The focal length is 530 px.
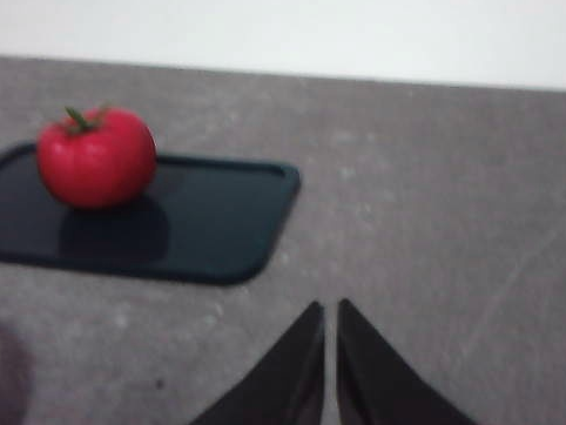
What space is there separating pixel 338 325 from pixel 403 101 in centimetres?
54.8

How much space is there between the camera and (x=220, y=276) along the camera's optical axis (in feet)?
1.113

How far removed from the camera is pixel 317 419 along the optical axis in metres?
0.109

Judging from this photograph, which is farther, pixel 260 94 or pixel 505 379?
pixel 260 94

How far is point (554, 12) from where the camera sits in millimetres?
601

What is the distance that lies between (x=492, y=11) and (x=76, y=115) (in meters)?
0.489

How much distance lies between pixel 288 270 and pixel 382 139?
0.753 feet

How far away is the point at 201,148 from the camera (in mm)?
515

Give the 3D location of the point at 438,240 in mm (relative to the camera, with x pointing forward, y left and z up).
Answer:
(376, -112, -20)

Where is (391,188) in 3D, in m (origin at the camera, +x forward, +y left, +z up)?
(0.441, -0.092, 0.020)

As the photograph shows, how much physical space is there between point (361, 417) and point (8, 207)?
0.404m

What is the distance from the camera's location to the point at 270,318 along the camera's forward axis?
313 mm

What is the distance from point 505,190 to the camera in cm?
43.5

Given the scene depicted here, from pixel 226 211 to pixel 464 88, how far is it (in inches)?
15.85

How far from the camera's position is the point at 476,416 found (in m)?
0.252

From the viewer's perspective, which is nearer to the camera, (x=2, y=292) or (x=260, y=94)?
(x=2, y=292)

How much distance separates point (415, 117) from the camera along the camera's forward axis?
0.575 m

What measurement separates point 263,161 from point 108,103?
244 mm

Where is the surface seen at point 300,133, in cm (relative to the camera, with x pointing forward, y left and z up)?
(54.3, -1.7, 8.2)

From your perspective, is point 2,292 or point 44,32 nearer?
point 2,292

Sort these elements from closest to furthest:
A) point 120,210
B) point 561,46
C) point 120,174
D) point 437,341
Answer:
point 437,341, point 120,174, point 120,210, point 561,46

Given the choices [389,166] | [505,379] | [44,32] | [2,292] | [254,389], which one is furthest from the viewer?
[44,32]

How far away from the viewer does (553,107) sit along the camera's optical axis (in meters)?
0.597
